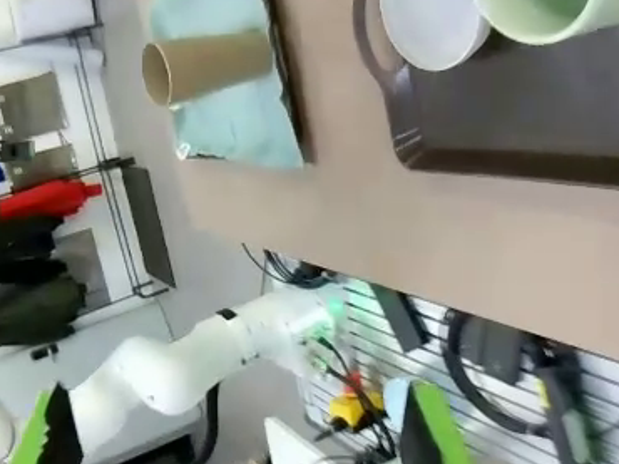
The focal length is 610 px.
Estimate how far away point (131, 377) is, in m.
0.998
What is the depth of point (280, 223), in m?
0.912
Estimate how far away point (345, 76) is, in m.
0.669
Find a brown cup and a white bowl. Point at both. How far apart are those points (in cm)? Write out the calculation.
Brown cup: pixel (186, 69), depth ≈ 70.7 cm
White bowl: pixel (435, 27), depth ≈ 48.7 cm
Difference in the image plane ≈ 23.3 cm
Depth difference = 70.7 − 48.7 = 22.0 cm
Straight-line distance = √(difference in the image plane² + depth difference²) = √(23.3² + 22.0²) = 32.0 cm
